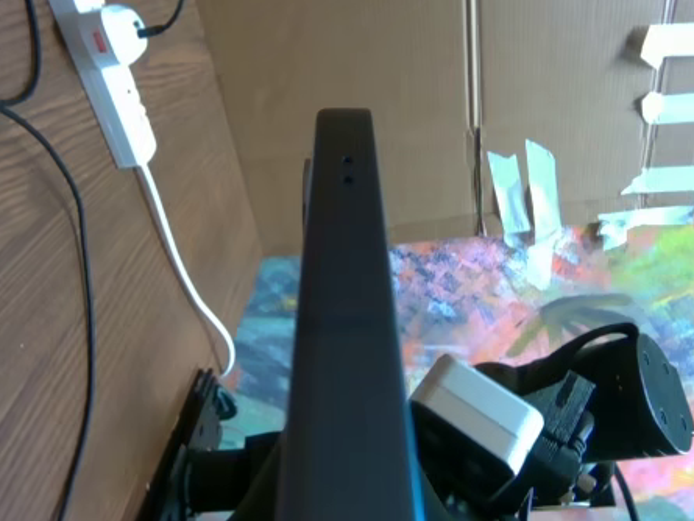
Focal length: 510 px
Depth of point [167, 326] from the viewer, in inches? 23.7 in
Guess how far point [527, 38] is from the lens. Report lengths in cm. 82.4 cm
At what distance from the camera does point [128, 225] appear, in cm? 54.1 cm
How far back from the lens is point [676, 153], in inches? 35.5 in
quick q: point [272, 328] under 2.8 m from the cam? yes
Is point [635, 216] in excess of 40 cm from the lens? yes
